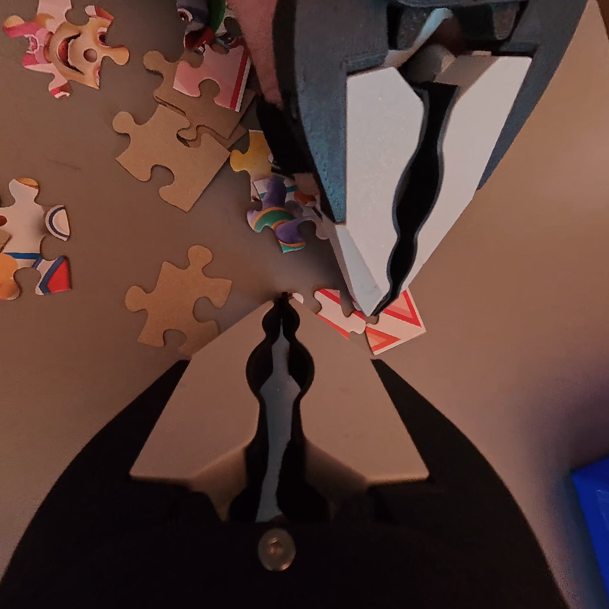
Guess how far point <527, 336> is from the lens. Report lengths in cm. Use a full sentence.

The z-distance from the camera to point <527, 336> is 19.4 cm.

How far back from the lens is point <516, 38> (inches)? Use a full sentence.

The z-distance from the camera to point <516, 38> is 3.9 in.

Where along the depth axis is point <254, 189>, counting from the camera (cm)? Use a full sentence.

Looking through the camera, point <254, 189> is about 16.4 cm away.

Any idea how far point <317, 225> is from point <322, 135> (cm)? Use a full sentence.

The real-world distance between point <317, 225> and point <322, 135> is approximately 7.7 cm.

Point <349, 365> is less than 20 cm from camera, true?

yes

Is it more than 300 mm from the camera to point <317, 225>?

no

